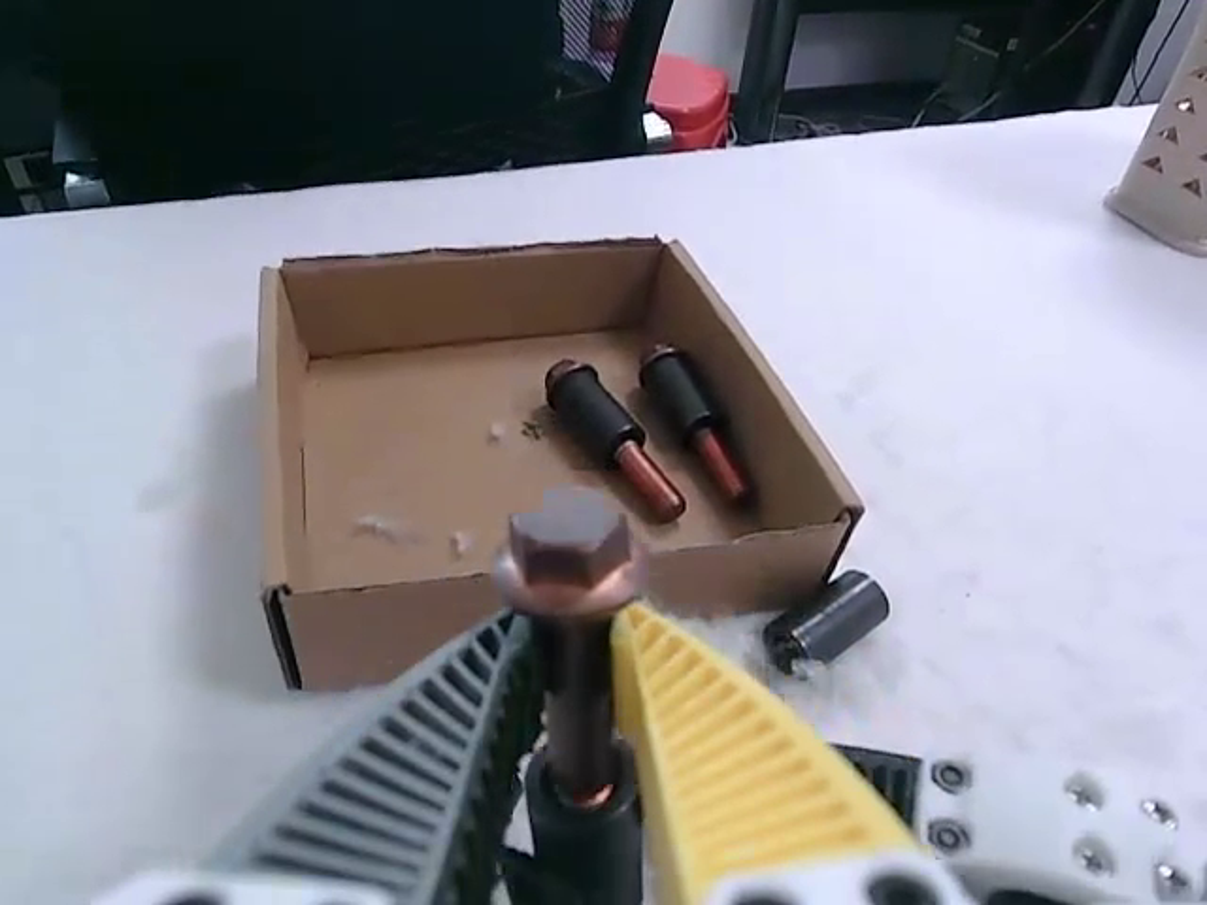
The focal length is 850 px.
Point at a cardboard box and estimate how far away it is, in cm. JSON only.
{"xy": [396, 357], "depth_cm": 33.5}
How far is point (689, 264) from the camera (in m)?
0.33
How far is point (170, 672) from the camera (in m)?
0.23
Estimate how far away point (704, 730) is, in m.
0.10
